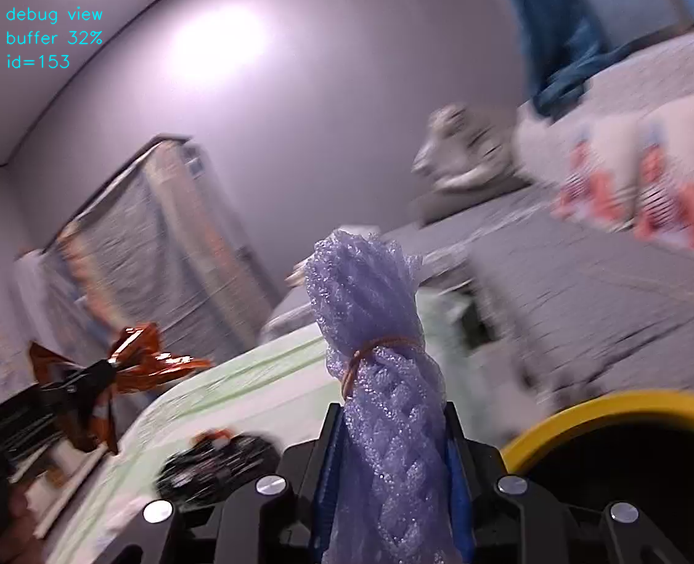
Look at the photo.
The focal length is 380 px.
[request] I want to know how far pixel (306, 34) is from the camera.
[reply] around 2.14 metres
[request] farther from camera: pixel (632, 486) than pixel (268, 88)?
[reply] no
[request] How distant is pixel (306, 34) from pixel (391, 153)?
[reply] around 1.04 metres
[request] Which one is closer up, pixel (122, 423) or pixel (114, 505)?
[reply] pixel (114, 505)
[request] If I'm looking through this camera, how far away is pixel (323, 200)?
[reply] around 2.43 metres
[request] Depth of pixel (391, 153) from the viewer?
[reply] around 2.30 metres
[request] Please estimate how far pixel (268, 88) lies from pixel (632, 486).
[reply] around 2.64 metres
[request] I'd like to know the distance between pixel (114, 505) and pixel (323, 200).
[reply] around 2.16 metres
